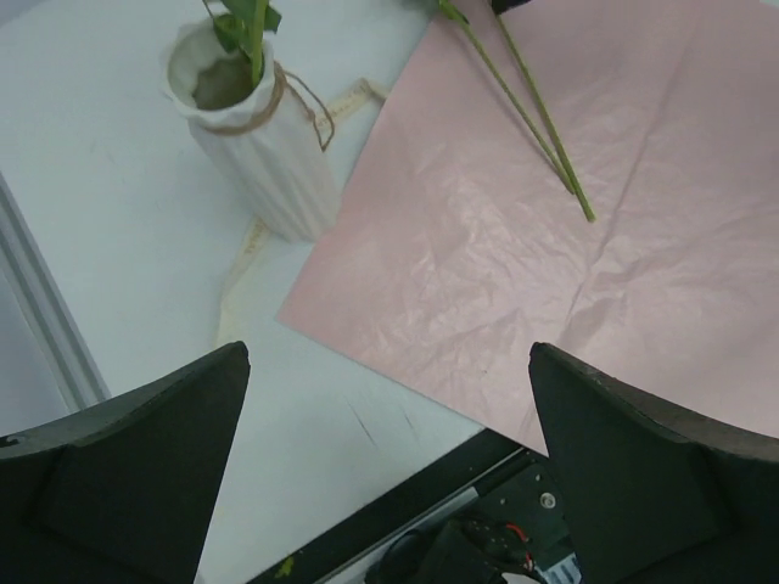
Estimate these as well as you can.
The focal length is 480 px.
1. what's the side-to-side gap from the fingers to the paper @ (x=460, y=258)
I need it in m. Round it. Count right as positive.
0.07
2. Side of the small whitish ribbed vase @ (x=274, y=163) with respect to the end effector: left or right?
left
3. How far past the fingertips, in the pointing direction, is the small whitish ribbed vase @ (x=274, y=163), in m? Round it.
0.20
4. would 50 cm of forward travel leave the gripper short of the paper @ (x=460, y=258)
no
